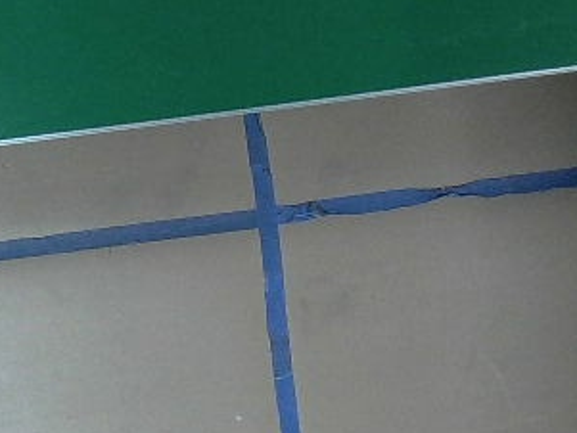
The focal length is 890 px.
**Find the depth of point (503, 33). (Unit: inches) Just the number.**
15.7

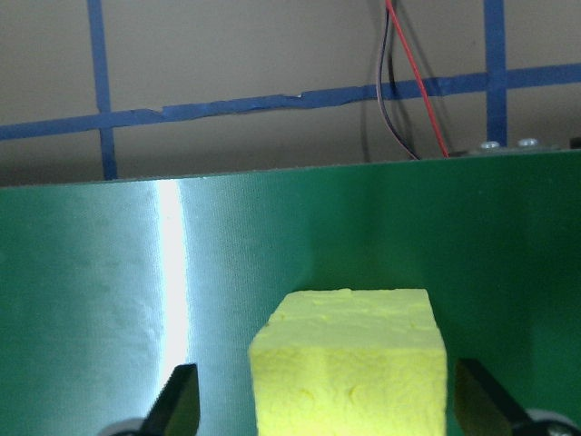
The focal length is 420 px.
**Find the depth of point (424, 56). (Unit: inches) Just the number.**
9.0

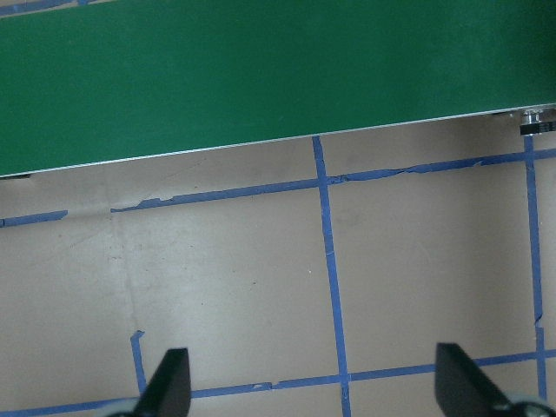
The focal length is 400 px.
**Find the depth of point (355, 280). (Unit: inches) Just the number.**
18.8

